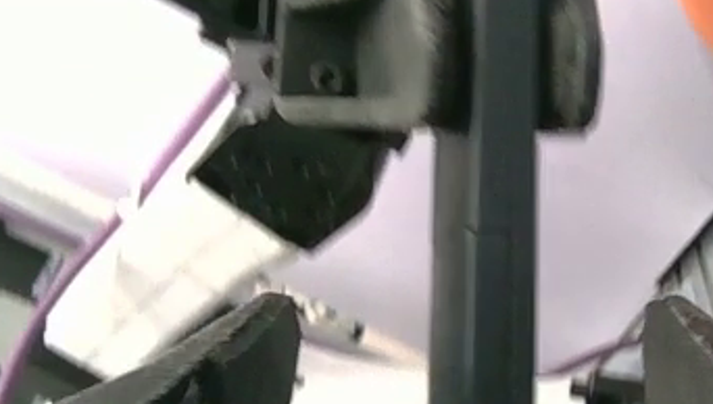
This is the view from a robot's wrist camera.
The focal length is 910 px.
the point at (x=153, y=136) camera range (inches) = 30.7
nearest pick (the thin black remote at (x=484, y=217), the point at (x=370, y=59)) = thin black remote at (x=484, y=217)
closer to camera (the point at (x=401, y=26) vs the point at (x=138, y=96)) = point at (x=401, y=26)
farther from viewpoint the point at (x=278, y=244) vs the point at (x=443, y=275) = point at (x=278, y=244)
the point at (x=286, y=336) range from camera (inches) = 6.0
